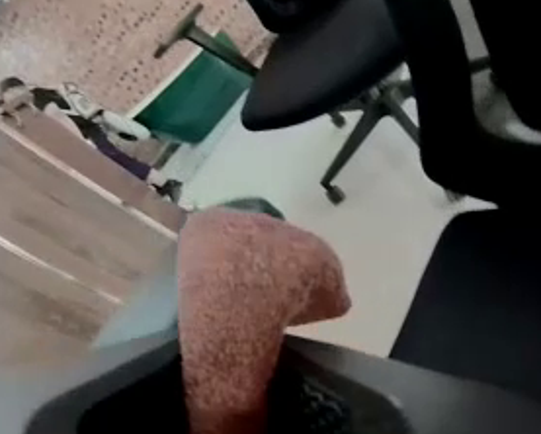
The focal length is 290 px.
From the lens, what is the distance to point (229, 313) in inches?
3.06

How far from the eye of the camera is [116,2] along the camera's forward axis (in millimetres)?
2021

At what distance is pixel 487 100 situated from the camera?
0.656 feet

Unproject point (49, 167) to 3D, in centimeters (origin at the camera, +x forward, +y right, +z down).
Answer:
(77.5, -70.2, -14.8)

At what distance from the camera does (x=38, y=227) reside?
0.638m

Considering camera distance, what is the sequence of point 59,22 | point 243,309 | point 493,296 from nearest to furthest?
point 243,309 < point 493,296 < point 59,22

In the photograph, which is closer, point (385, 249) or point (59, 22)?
point (385, 249)

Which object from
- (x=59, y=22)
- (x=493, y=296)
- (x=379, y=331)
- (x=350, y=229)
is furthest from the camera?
(x=59, y=22)

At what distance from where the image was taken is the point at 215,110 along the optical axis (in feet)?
7.850

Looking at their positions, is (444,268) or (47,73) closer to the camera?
(444,268)

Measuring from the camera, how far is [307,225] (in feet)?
3.486

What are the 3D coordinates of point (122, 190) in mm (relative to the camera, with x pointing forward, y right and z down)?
(1004, -550, -92)

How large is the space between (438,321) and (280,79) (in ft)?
2.170

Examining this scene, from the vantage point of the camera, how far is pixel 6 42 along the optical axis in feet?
6.251

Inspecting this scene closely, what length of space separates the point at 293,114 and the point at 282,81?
0.440ft

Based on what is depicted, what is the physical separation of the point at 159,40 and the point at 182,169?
4.166 ft

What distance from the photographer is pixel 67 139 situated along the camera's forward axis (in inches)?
35.84

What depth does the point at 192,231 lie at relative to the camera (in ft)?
0.300

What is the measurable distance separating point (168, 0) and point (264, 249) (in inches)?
116.71

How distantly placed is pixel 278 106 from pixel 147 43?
2454 millimetres

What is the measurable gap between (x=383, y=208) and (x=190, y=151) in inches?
85.82

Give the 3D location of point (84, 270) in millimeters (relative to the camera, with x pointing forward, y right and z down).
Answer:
(691, -489, 154)

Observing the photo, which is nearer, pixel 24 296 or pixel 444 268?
pixel 444 268
